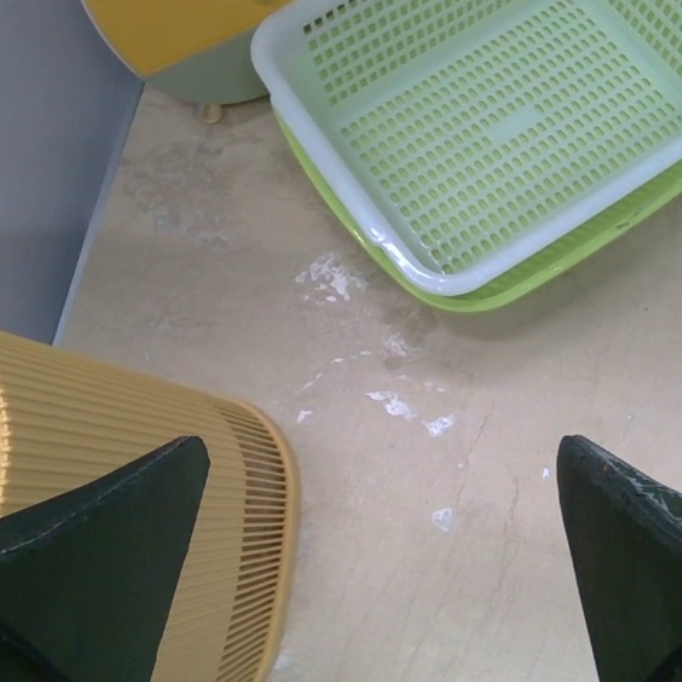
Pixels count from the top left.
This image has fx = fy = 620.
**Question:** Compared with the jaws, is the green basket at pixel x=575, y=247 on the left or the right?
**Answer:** right

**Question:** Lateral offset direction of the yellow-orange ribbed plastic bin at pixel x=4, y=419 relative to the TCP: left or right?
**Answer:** left

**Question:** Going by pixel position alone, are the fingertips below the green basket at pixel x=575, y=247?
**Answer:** yes

